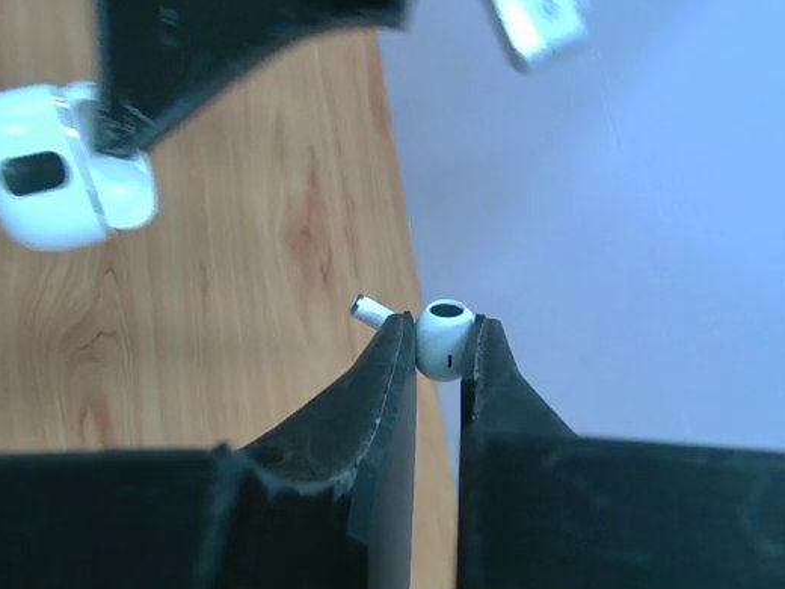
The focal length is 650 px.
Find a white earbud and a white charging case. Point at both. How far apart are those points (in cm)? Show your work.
White earbud: at (446, 317), depth ~ 13.9 cm
White charging case: at (64, 192), depth ~ 20.5 cm
Gap across the image ~ 12.8 cm
Depth gap = 20.5 - 13.9 = 6.6 cm
Distance = sqrt(gap across the image**2 + depth gap**2) = sqrt(12.8**2 + 6.6**2) = 14.4 cm
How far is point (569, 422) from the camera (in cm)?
58.0
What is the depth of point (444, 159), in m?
0.680
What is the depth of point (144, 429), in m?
0.390
